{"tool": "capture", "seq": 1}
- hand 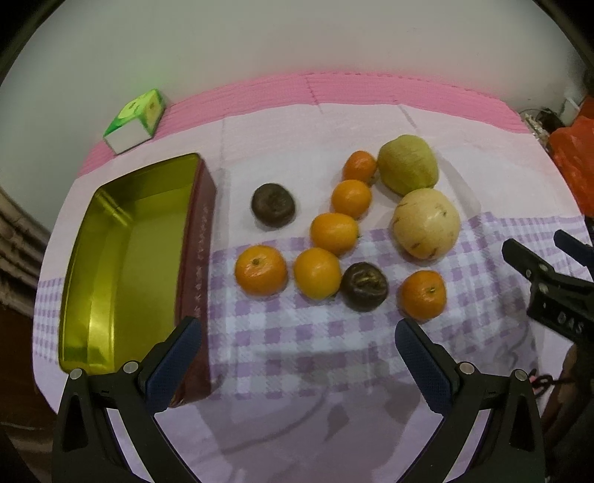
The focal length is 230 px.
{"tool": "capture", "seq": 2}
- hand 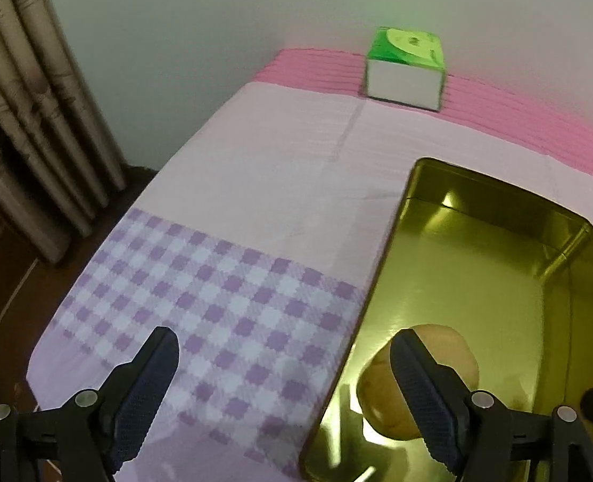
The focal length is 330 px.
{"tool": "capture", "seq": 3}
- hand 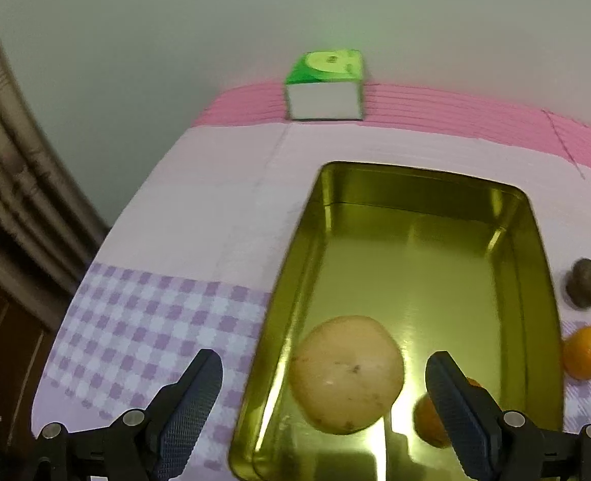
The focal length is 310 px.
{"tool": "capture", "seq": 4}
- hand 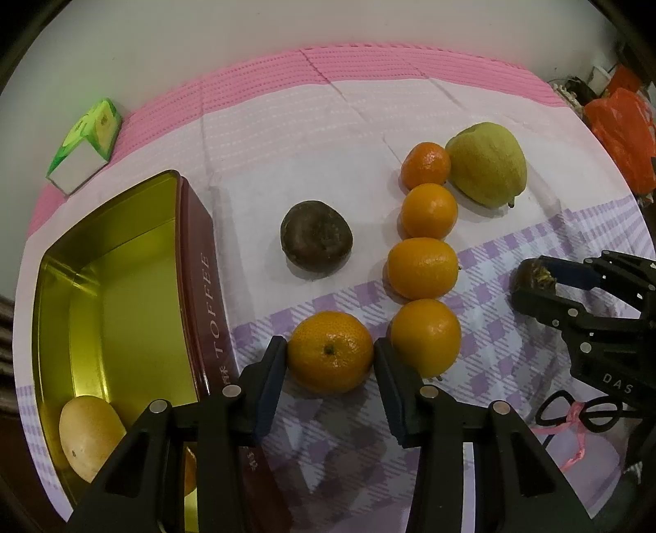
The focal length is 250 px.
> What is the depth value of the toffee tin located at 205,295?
12.0 cm
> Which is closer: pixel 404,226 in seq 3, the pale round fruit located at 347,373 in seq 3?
the pale round fruit located at 347,373 in seq 3
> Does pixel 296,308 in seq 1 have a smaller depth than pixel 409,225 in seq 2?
yes
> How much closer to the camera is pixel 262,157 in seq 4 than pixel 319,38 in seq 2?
26.9 cm
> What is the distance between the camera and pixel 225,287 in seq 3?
24.5 cm
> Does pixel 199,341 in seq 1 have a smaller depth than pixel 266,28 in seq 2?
yes
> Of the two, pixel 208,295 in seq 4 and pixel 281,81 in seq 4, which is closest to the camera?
pixel 208,295 in seq 4
